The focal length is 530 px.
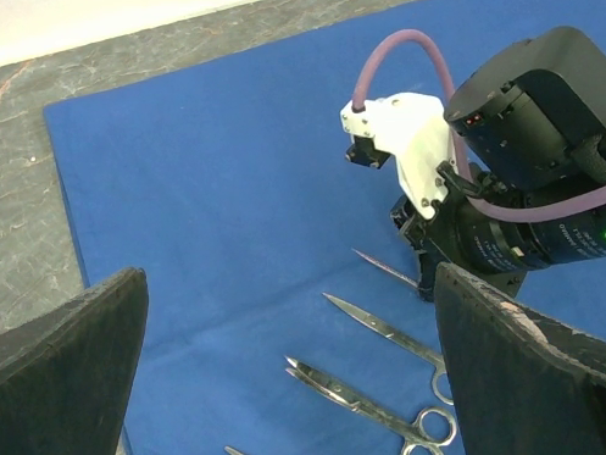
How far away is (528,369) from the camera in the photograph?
9.0cm

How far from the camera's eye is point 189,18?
2.070ft

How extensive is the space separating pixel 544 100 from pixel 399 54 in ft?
1.267

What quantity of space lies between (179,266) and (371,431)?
0.205 m

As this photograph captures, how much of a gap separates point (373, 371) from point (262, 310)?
10.1 cm

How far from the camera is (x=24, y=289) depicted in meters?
0.449

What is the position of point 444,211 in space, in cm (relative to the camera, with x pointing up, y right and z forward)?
(1.0, 8.9, 33.3)

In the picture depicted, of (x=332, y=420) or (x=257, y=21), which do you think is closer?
(x=332, y=420)

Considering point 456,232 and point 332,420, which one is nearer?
point 456,232

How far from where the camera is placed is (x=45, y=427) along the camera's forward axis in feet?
0.287

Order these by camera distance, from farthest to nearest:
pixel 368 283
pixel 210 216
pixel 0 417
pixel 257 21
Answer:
pixel 257 21 → pixel 210 216 → pixel 368 283 → pixel 0 417

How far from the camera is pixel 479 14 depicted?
635 millimetres

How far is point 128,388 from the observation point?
13.0 centimetres

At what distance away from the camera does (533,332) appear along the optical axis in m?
0.096

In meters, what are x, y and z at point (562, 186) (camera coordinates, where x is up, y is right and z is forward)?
(0.021, 0.129, 0.263)

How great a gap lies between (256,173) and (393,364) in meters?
0.216

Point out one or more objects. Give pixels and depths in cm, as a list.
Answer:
- scissors (381, 404): 40.1 cm

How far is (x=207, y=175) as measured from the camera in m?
0.505
